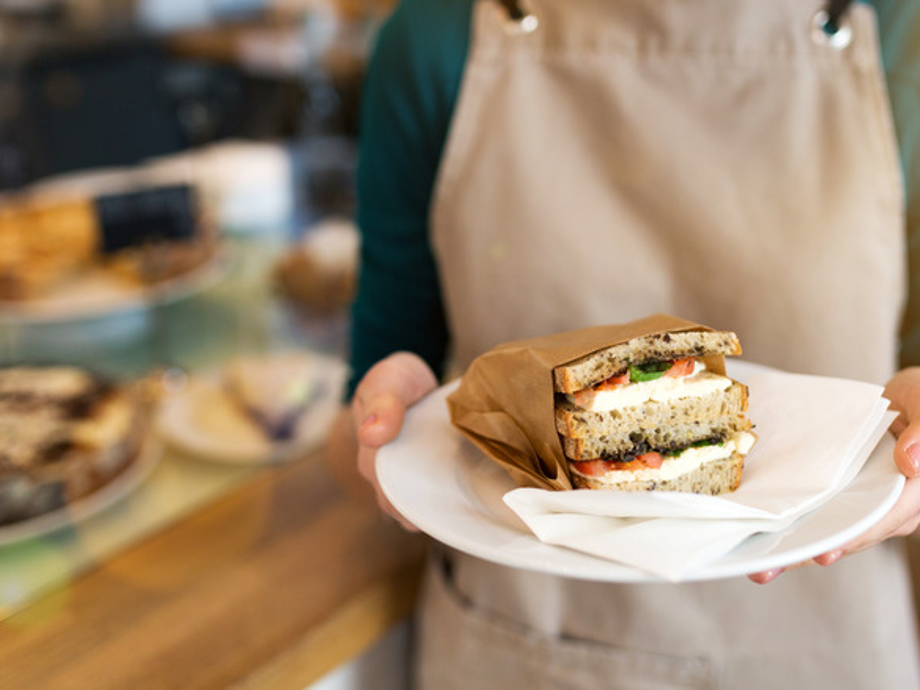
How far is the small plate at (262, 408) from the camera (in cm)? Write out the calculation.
Endpoints: (158, 421), (341, 398)
Actual size ≈ 28.3 cm
Apparent size = √((341 - 158)² + (421 - 398)²) = 184 px
Focal length ≈ 990 px
Depth = focal length × actual size / apparent size = 990 × 28.3 / 184 = 152.3 cm
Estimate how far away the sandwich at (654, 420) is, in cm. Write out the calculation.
Endpoints: (553, 409), (747, 409)
Actual size ≈ 16.7 cm
Apparent size = 747 - 553 = 194 px
Depth = focal length × actual size / apparent size = 990 × 16.7 / 194 = 85.2 cm
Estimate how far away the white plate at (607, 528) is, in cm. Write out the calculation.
Endpoints: (379, 485), (892, 462)
Actual size ≈ 38.2 cm
Apparent size = √((892 - 379)² + (485 - 462)²) = 514 px
Depth = focal length × actual size / apparent size = 990 × 38.2 / 514 = 73.6 cm
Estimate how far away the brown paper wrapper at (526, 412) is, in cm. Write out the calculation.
Endpoints: (520, 484), (724, 330)
Actual size ≈ 22.0 cm
Apparent size = √((724 - 520)² + (484 - 330)²) = 256 px
Depth = focal length × actual size / apparent size = 990 × 22.0 / 256 = 85.1 cm
